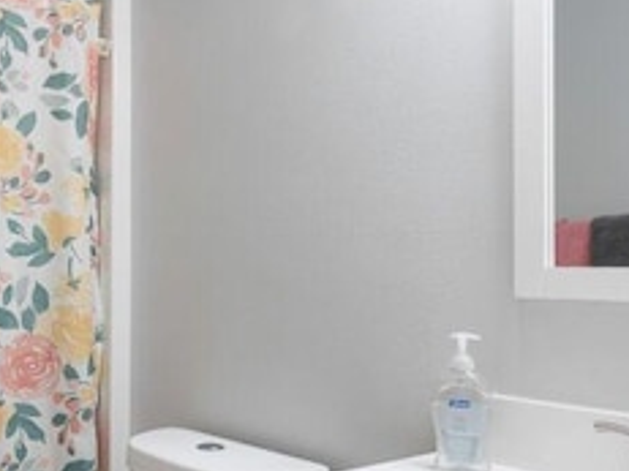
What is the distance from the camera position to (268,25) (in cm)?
164

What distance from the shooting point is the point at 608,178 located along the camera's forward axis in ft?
4.08

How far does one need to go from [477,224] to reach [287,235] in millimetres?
382

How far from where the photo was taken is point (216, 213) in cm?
173

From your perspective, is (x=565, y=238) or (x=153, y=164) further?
(x=153, y=164)

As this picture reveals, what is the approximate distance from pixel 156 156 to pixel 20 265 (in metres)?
0.40

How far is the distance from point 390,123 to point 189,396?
0.74 meters

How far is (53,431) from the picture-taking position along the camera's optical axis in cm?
180

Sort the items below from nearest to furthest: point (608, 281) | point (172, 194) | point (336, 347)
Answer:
point (608, 281) → point (336, 347) → point (172, 194)

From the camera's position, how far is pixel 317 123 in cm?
155

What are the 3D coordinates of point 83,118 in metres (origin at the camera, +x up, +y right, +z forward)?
(0.28, -0.55, 1.89)

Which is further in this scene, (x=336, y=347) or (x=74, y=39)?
(x=74, y=39)

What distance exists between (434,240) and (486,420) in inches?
11.5

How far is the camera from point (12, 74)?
1.76m

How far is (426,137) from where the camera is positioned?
1.40m

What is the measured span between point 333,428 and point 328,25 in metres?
0.72

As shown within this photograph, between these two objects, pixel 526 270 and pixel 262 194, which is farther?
pixel 262 194

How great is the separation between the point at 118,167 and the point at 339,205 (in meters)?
0.67

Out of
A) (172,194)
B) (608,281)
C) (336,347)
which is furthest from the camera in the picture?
(172,194)

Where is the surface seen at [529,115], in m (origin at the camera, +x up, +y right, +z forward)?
(0.17, 0.29, 1.28)

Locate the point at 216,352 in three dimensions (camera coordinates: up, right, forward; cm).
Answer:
(-25, -21, 172)

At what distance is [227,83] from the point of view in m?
1.72

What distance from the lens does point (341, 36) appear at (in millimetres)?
1520
